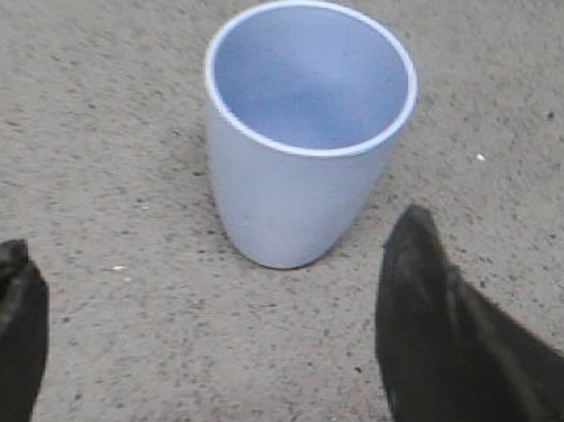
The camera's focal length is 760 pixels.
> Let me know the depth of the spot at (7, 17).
Around 42.4 centimetres.
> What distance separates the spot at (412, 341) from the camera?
Around 10.7 centimetres.
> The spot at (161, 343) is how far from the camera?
Around 32.8 centimetres.
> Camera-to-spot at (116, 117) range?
Around 39.2 centimetres.
